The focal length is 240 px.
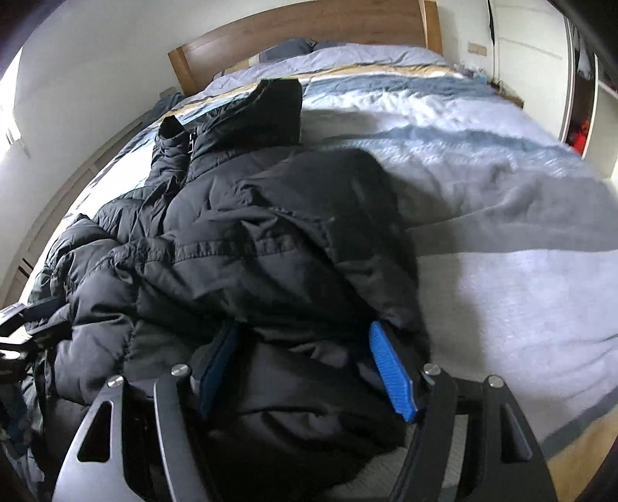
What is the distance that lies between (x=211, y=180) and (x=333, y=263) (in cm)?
17.2

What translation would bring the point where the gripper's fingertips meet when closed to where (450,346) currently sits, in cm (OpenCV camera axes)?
(9.9, 2.3, 0.4)

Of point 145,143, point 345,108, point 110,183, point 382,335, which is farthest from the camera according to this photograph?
point 145,143

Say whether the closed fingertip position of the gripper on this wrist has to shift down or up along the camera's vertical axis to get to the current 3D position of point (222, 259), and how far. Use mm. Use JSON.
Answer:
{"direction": "up", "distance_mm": 37}

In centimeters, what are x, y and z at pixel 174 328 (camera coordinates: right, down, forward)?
(-7.3, 3.8, 11.4)

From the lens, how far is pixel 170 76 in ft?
3.994

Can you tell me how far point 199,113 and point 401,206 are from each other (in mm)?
966

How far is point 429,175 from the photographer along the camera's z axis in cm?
23.9

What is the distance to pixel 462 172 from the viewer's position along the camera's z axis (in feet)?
0.754

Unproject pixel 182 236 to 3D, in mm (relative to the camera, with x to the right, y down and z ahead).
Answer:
(-70, -13, 122)

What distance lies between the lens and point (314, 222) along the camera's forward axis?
0.120 metres

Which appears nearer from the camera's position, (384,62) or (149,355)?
(149,355)

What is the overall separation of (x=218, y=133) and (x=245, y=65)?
137.8 centimetres

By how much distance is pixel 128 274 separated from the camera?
0.375ft

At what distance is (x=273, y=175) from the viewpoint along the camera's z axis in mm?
153

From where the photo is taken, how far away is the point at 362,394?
90mm

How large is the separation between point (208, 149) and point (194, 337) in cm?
26.6

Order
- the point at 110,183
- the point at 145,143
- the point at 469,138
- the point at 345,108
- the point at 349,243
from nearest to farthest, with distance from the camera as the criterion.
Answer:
the point at 349,243 < the point at 469,138 < the point at 345,108 < the point at 110,183 < the point at 145,143

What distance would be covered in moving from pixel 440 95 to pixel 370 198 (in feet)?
2.128

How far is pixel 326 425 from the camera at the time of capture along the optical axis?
73 millimetres

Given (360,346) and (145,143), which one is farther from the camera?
(145,143)

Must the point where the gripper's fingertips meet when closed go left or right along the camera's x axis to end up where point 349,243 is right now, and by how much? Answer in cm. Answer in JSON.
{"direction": "right", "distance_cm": 2.1}

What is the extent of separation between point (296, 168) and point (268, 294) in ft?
0.308

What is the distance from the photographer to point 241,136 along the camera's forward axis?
0.929ft

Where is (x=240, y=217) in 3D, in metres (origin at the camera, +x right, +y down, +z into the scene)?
(-0.036, -0.023, 0.125)

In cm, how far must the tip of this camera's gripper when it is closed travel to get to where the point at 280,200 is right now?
7.2

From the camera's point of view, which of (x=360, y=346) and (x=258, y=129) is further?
(x=258, y=129)
